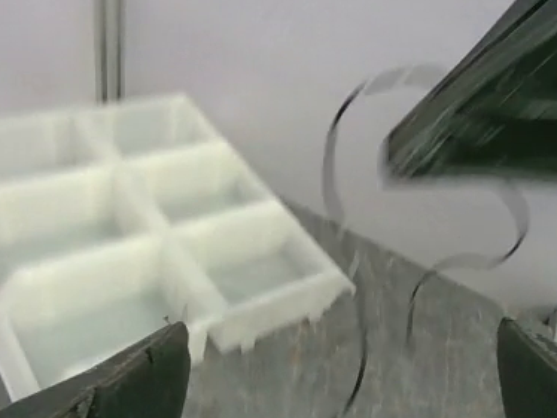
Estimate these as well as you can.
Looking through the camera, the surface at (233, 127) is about 34.3 in away.
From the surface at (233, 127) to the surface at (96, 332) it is 15.0 in.
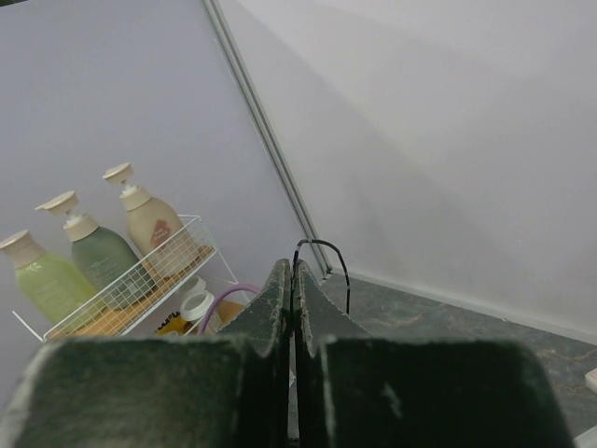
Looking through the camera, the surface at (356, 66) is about 29.0 in away.
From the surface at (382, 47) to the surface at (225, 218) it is 22.2 in.
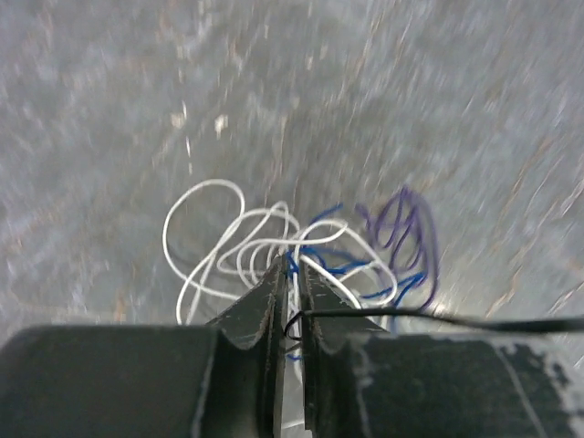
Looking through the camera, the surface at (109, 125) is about 8.2 in away.
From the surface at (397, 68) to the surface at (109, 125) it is 6.9 in.
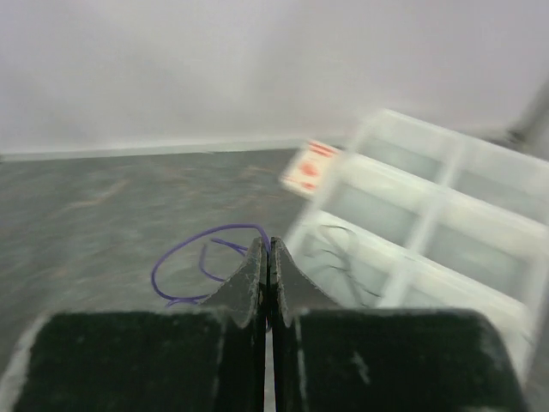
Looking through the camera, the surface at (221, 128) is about 27.1 in away.
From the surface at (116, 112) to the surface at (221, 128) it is 8.2 in.
